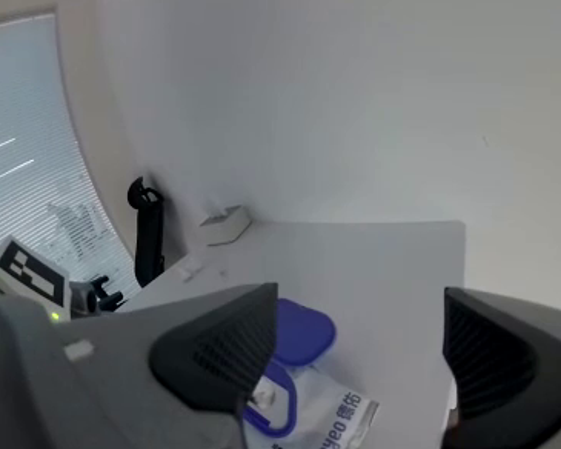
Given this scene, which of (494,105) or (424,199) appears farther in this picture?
(424,199)

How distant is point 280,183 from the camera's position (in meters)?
0.640

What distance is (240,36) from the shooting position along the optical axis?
0.457 metres

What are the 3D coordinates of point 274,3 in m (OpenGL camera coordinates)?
(-0.050, 0.440, -0.360)

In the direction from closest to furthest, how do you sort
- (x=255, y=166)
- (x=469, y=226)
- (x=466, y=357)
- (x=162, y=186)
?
(x=466, y=357), (x=469, y=226), (x=255, y=166), (x=162, y=186)

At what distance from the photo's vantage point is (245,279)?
552 millimetres

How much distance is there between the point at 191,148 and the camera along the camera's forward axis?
856 mm

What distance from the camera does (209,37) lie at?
520 millimetres

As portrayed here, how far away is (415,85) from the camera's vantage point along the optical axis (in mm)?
288

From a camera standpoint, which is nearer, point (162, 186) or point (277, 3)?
point (277, 3)

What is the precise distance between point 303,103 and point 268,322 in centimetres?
46.4

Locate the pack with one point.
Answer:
[321, 435]

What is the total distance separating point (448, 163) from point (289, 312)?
14.00 inches

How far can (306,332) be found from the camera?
0.279 m

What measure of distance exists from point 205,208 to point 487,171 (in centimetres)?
80.3

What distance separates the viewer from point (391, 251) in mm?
403

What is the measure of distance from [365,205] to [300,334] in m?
0.323

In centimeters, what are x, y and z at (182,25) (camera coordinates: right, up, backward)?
(-34.6, 56.1, -56.4)
